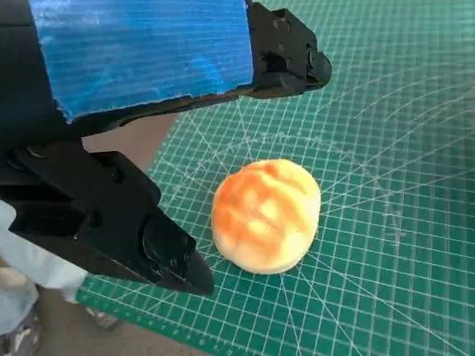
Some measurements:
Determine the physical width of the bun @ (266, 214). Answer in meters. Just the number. 0.070
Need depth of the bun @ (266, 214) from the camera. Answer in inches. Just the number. 8.1
